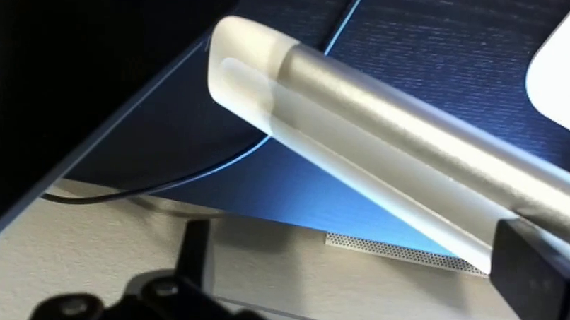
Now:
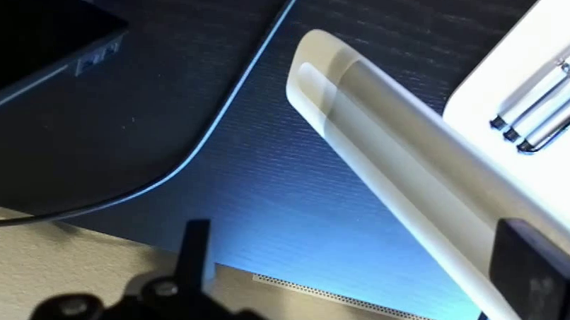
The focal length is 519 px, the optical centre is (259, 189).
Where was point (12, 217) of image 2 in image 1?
[105, 193]
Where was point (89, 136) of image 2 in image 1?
[180, 112]
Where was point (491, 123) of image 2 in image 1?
out of view
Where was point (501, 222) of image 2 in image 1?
moved
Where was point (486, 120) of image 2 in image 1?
out of view
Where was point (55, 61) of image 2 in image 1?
[197, 38]
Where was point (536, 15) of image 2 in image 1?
out of view
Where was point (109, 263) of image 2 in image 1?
hidden
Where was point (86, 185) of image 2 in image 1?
[177, 159]
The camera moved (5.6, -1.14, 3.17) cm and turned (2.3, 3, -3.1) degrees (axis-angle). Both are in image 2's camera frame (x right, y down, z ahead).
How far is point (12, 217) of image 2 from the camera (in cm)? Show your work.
In image 1: (105, 193)
Lens distortion: small
Without the rotation = (105, 193) rotated by (-2.3, -3, 3.1) degrees = (74, 205)
Parallax in x = 74 - 12 = 62 px
Pixels from centre = 74 - 259 = -185 px
Depth = (focal length * move right - pixels from centre * move ahead) / parallax = (519 * 5.6 - (-185) * 3.17) / 62 = (2906.4 - (-586.45)) / 62 = 3492.85 / 62 = 56.3 cm
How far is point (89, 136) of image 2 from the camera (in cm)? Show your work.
In image 1: (180, 112)
Lens distortion: small
Without the rotation = (180, 112) rotated by (-2.3, -3, 3.1) degrees = (156, 128)
Parallax in x = 156 - 89 = 67 px
Pixels from centre = 156 - 259 = -103 px
Depth = (focal length * move right - pixels from centre * move ahead) / parallax = (519 * 5.6 - (-103) * 3.17) / 67 = (2906.4 - (-326.51)) / 67 = 3232.91 / 67 = 48.3 cm
